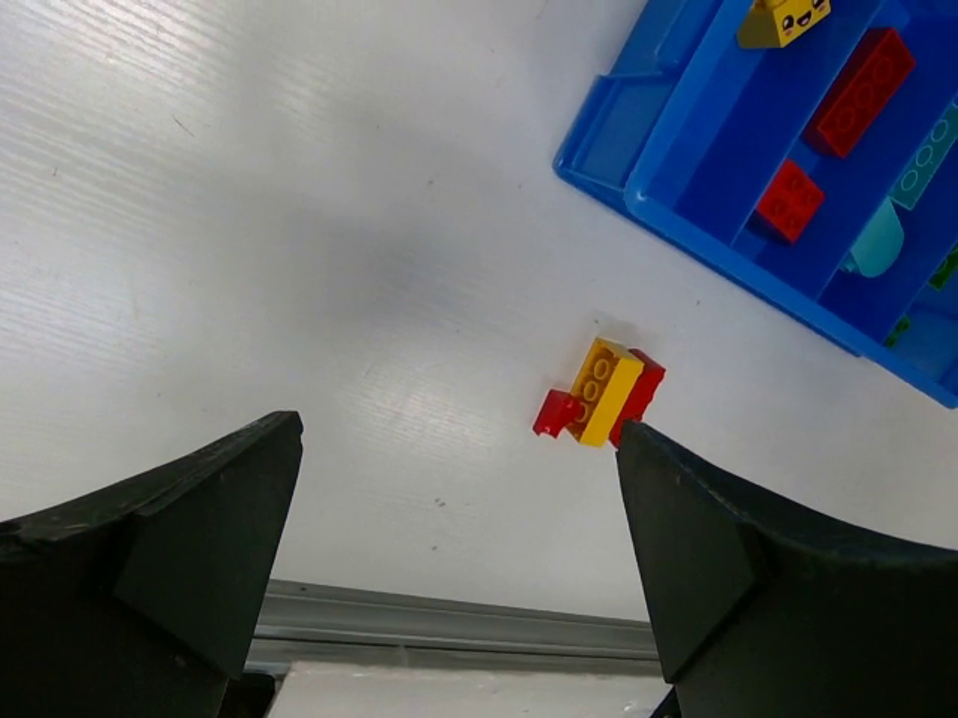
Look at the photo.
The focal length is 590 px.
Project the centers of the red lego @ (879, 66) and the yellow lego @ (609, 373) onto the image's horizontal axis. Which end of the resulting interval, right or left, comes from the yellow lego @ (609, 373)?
Left.
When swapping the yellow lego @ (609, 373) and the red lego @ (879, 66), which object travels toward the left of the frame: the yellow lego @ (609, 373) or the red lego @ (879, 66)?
The red lego.
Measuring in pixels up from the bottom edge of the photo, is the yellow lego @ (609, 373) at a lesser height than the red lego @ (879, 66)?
Yes.
